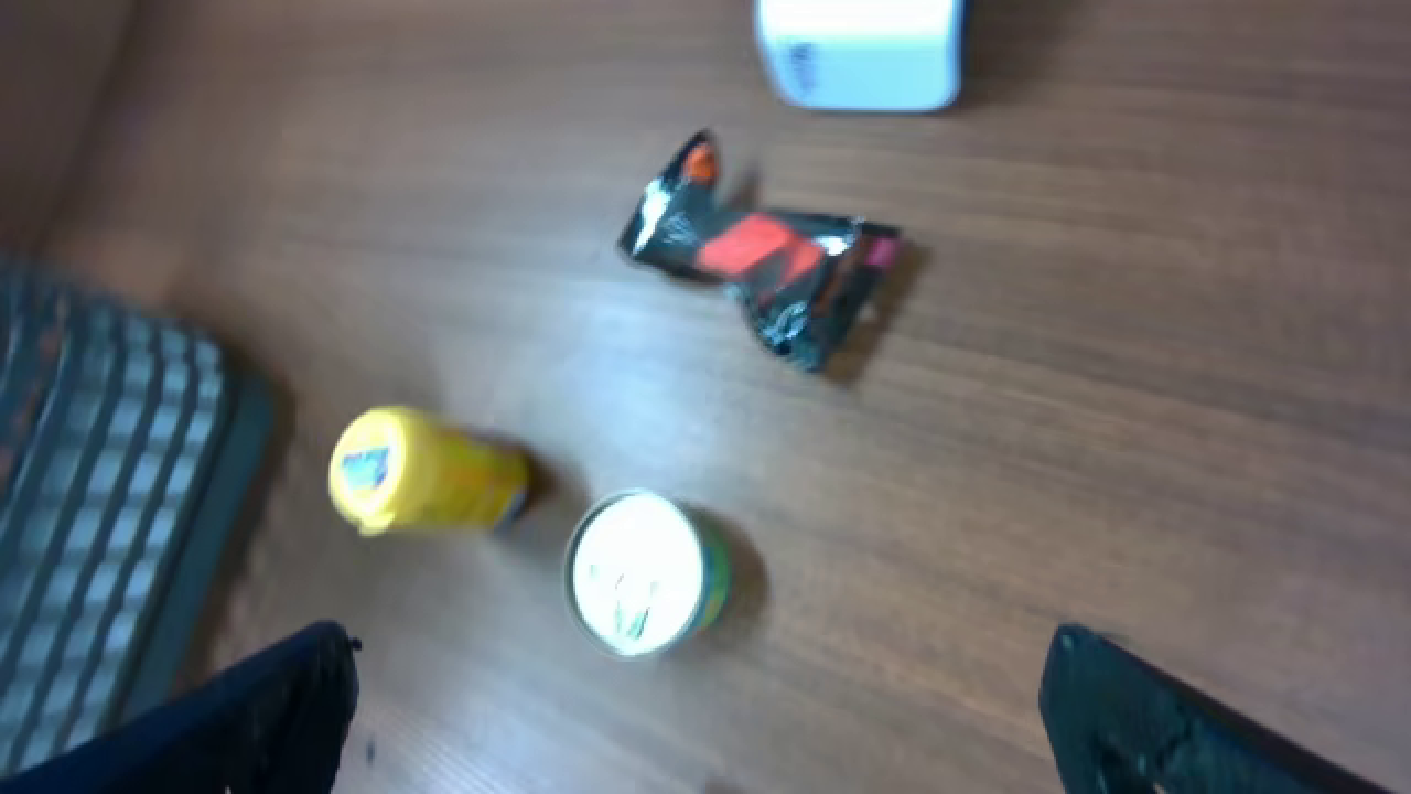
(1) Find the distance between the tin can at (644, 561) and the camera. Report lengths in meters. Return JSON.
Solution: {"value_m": 0.334}
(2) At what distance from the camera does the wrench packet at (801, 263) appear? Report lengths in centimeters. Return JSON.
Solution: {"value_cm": 34.9}
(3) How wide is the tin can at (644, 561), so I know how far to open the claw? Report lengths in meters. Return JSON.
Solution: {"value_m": 0.080}
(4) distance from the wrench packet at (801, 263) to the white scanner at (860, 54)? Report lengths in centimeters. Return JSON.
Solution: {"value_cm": 9.8}
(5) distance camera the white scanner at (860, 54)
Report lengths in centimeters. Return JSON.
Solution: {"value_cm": 32.5}
